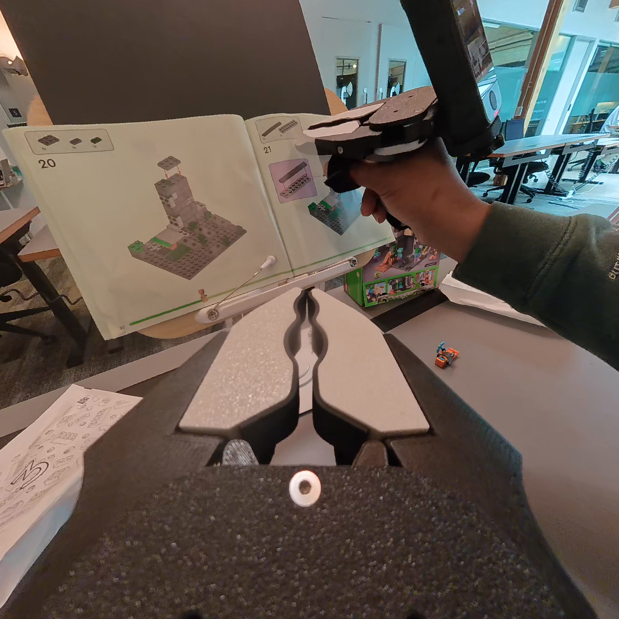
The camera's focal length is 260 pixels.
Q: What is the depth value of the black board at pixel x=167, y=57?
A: 9.6 in
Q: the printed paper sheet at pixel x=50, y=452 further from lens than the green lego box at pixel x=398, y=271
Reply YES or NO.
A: NO
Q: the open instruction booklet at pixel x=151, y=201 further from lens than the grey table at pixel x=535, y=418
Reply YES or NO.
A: NO
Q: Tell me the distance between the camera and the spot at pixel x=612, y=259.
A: 7.0 in
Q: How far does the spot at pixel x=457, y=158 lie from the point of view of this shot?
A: 113.1 in
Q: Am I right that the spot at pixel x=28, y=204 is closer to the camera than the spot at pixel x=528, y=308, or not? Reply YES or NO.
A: NO
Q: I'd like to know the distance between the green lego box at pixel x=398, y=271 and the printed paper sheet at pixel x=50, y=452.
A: 23.5 in
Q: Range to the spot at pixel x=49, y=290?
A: 57.9 in
